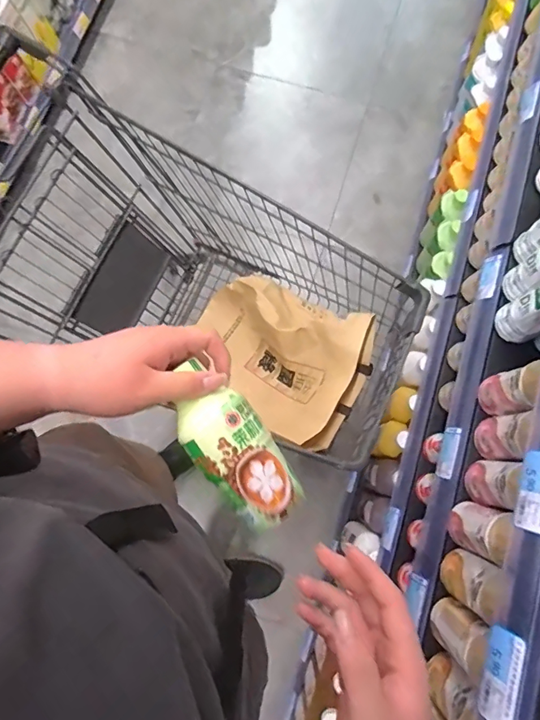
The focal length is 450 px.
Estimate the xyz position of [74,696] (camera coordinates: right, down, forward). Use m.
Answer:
(-0.093, 0.161, 0.222)

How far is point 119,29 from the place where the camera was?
1689mm

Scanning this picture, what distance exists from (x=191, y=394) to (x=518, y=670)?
0.376 metres

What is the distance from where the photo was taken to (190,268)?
1.123 metres

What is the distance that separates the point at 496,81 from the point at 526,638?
52.19 inches

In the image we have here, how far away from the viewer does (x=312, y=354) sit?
0.946 meters

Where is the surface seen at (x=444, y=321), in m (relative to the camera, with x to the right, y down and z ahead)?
(0.396, -0.088, 1.007)

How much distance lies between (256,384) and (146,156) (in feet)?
1.646

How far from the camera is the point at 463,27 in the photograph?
62.74 inches

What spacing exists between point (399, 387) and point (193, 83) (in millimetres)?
1370

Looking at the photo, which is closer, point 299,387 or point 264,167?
point 299,387

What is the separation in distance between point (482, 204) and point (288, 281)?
48.5 centimetres

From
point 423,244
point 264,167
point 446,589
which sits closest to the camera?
point 446,589

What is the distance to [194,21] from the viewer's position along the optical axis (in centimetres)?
167.4

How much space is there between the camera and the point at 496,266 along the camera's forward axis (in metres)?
0.762

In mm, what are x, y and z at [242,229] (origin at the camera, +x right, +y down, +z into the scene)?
(-56, -273, 950)

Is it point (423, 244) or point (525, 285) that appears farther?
point (423, 244)

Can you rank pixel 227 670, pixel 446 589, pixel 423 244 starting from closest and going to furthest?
pixel 227 670
pixel 446 589
pixel 423 244

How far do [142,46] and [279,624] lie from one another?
6.598 feet

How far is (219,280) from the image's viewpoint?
43.81 inches

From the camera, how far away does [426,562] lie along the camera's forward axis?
0.676 meters

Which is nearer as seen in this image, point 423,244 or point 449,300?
point 449,300

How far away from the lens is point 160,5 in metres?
1.686
